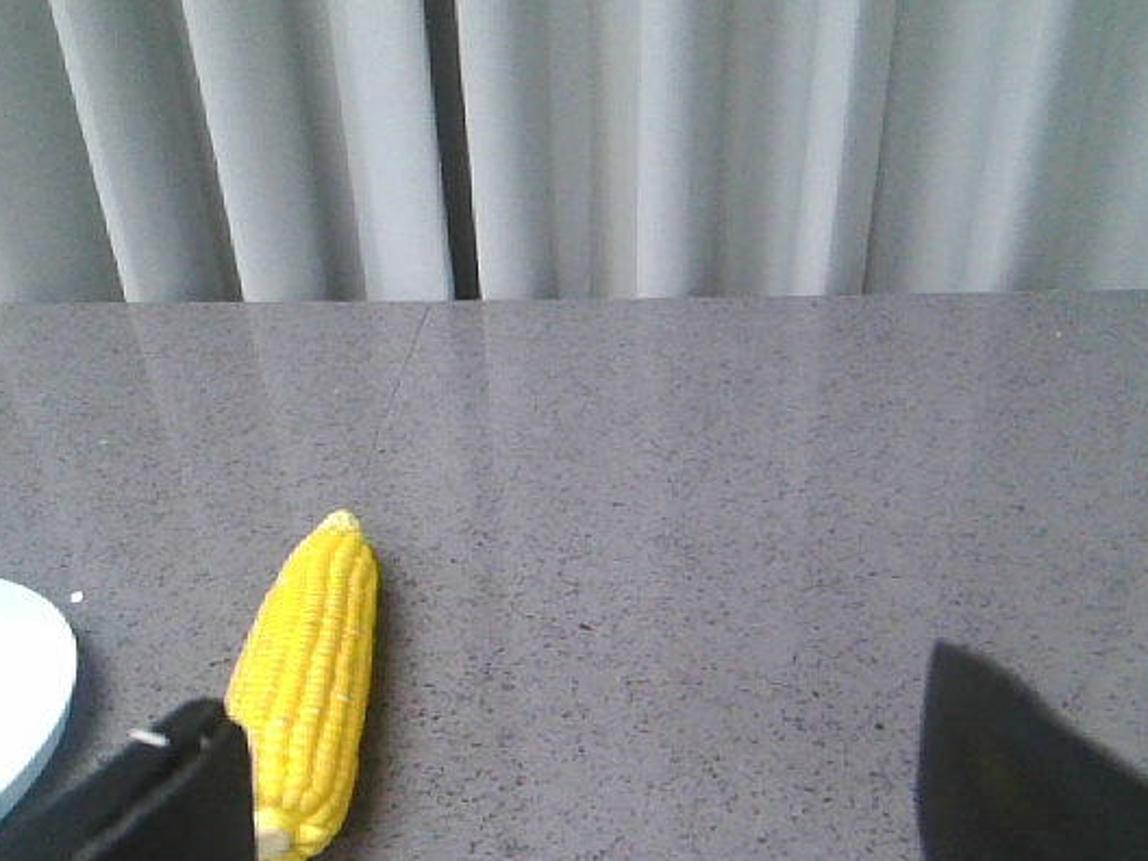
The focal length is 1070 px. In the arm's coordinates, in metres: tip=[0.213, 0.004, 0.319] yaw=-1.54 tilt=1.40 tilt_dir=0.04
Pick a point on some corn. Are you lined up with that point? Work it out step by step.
Corn: at (301, 683)
Where the gripper would land if lowered straight down: below the picture
Offset right in the picture: about -0.110 m
Offset up in the picture: about 0.199 m
Picture right, in the arm's axes = (cos(yaw), sin(yaw)) = (cos(-1.54), sin(-1.54)) = (0.031, -1.000)
Picture up, in the arm's axes = (-sin(yaw), cos(yaw)) = (1.000, 0.031)
Move = offset right * picture right + offset up * picture up = -0.110 * (0.031, -1.000) + 0.199 * (1.000, 0.031) = (0.196, 0.116) m
Goal = tip + move = (0.213, 0.004) + (0.196, 0.116) = (0.409, 0.120) m
Length of the move = sqrt(0.196^2 + 0.116^2) = 0.228 m
Lined up (within 0.02 m)? 0.228 >= 0.02, so no
